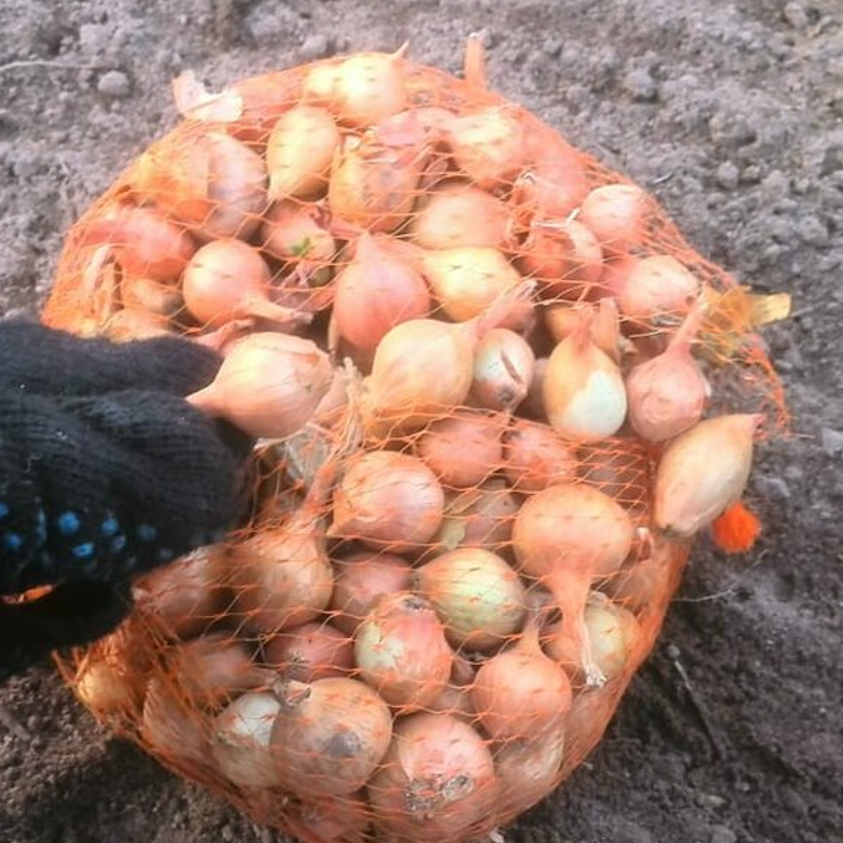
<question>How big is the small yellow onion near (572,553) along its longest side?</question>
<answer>4.2 cm.</answer>
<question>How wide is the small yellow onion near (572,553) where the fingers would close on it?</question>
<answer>2.4 cm.</answer>
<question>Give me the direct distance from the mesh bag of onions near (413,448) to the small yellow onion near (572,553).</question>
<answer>4.0 cm.</answer>
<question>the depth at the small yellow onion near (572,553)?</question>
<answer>42.1 cm.</answer>
